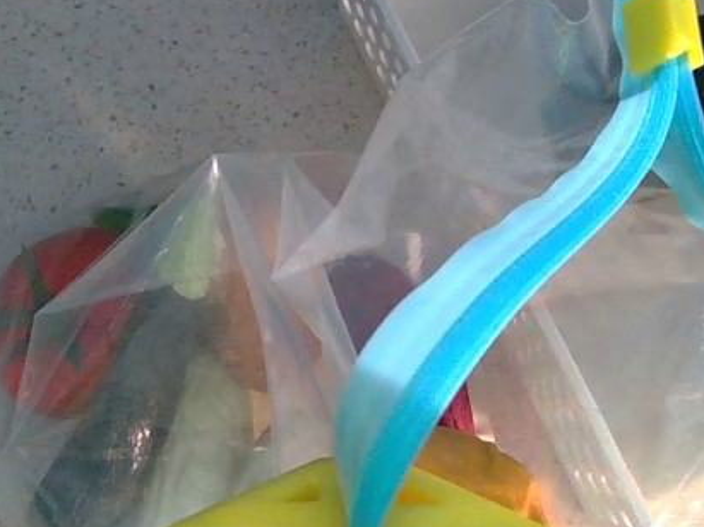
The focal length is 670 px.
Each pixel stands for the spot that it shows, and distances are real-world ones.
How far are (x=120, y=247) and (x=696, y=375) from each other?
0.294 metres

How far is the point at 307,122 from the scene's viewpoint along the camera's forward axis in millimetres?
360

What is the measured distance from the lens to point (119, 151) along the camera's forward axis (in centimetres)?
34.8

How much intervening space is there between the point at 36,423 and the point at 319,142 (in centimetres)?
19.6

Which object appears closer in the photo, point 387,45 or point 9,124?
point 387,45

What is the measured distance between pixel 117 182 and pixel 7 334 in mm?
92

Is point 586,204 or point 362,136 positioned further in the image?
point 362,136

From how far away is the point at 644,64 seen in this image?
105 mm

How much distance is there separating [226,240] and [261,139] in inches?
2.64

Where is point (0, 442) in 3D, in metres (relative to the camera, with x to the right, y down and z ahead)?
(-0.163, 0.083, 0.308)

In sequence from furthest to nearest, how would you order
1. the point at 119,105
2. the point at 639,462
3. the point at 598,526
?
1. the point at 119,105
2. the point at 639,462
3. the point at 598,526

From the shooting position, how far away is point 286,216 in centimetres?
32.3

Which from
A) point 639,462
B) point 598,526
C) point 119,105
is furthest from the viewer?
point 119,105

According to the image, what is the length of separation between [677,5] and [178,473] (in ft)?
0.881

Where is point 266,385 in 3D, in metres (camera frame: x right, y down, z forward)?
(-0.038, 0.054, 0.296)

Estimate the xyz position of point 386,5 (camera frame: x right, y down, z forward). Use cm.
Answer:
(1.5, -11.4, 29.2)

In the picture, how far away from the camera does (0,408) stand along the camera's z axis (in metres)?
0.313

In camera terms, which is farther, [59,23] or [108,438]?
[59,23]

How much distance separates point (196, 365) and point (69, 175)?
4.90 inches

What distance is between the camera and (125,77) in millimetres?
359

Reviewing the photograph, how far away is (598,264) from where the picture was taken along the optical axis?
1.119 feet

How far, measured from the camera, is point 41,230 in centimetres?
33.5

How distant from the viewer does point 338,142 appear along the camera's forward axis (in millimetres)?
358
